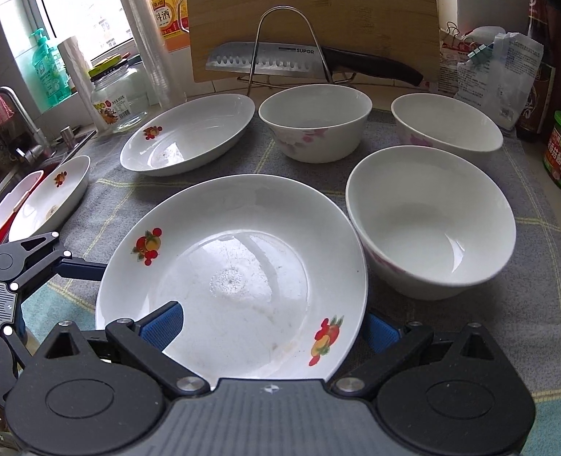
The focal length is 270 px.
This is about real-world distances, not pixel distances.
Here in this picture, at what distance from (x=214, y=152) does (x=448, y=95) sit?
33.5 centimetres

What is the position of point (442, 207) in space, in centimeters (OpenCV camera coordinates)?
(12.1, -1.7, 17.7)

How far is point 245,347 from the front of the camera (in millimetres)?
152

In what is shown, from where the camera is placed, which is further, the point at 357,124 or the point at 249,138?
the point at 249,138

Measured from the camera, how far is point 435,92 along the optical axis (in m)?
0.310

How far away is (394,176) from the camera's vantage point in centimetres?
18.0

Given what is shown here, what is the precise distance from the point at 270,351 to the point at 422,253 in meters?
0.122

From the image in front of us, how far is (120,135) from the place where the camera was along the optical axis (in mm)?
420

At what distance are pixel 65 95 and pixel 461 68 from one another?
37.65 inches

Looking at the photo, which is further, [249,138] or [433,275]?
[249,138]

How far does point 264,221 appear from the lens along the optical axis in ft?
0.680

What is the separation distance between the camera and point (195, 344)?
0.157 metres

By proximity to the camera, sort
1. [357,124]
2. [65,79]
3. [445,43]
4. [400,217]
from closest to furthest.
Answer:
[400,217] < [357,124] < [445,43] < [65,79]

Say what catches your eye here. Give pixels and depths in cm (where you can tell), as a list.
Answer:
- cutting board (353, 22): 26.6 cm
- knife (280, 58): 31.4 cm
- grey checked cloth (499, 320)
- oval dish (190, 135): 34.3 cm
- sink (4, 186)

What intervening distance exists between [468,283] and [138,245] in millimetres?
223

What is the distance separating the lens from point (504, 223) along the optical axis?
12.4 cm

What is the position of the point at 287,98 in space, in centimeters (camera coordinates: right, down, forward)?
(0.9, -14.3, 27.6)

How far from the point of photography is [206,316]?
0.555ft
